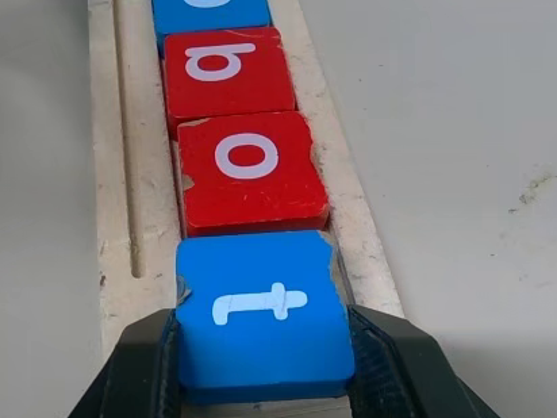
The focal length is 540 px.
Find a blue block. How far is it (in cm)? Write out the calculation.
Position in the image: (262, 318)
Endpoints: (180, 322), (345, 312)
Size in pixels = √((345 − 180)² + (322 − 312)²) = 165 px
True size ≈ 2.9 cm
Depth = focal length × true size ÷ size in pixels = 540 × 2.9 ÷ 165 = 9.5 cm
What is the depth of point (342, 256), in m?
0.114
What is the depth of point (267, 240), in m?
0.103
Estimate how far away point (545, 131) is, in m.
0.136
